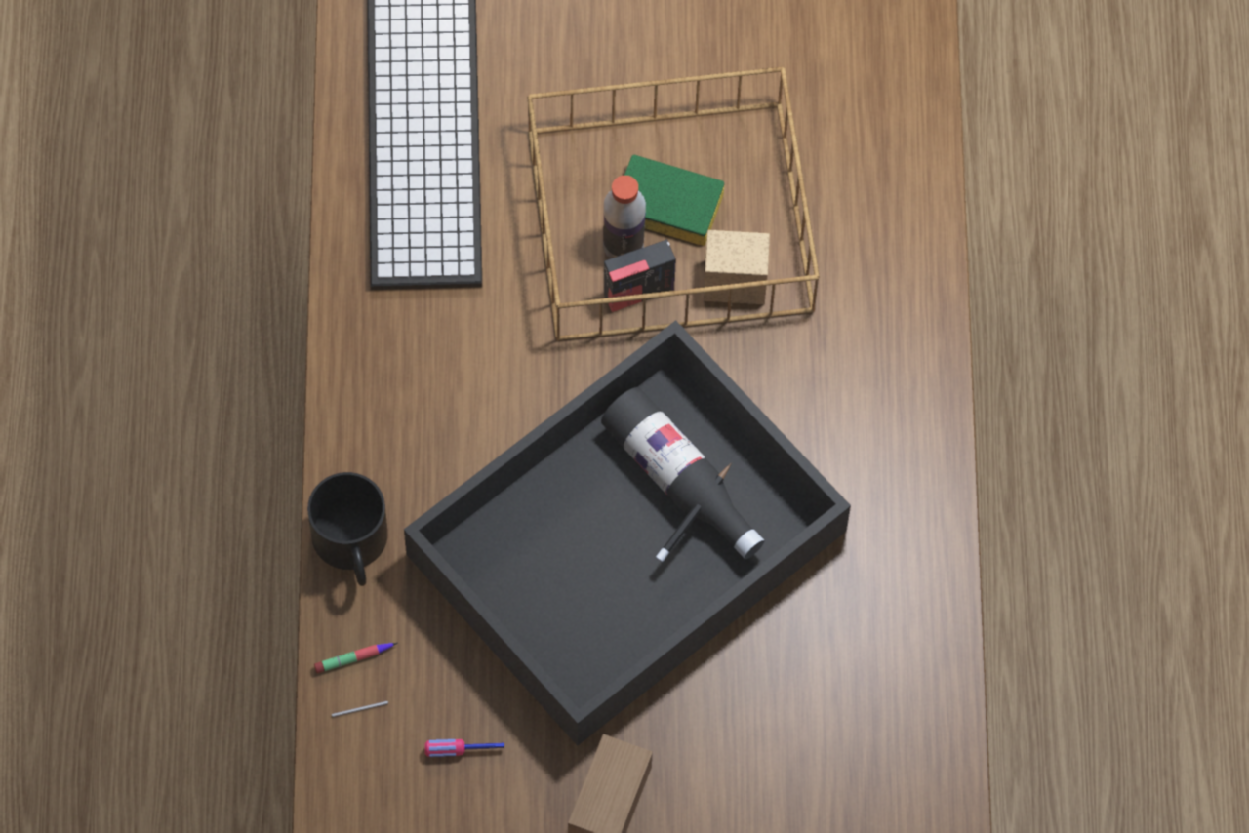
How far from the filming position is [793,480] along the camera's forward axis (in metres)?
4.762

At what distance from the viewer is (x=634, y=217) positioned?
4800mm

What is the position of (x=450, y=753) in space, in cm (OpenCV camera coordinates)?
(-19.2, 37.2, 463.2)

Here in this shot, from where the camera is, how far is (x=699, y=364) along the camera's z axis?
4776 mm

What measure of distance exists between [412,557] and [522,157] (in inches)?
20.83

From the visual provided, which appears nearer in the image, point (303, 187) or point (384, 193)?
point (384, 193)

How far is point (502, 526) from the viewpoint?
475.4 centimetres

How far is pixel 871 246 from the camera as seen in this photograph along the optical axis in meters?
4.908

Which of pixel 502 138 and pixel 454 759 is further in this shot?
pixel 502 138

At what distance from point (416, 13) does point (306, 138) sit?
34.32 inches

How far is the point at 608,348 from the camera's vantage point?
15.912 ft

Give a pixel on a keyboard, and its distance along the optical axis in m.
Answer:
(423, 144), 4.940 m

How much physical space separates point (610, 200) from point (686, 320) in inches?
6.69

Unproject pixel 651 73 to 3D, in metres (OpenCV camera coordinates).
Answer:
(0.032, -0.408, 4.998)

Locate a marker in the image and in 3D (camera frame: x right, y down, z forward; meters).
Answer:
(351,656), at (-0.304, 0.268, 4.679)

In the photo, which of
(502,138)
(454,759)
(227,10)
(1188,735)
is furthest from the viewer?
(227,10)

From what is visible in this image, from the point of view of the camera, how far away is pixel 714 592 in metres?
4.725

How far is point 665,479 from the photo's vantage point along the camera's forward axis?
4.730 metres

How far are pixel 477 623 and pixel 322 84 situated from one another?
2.386 ft
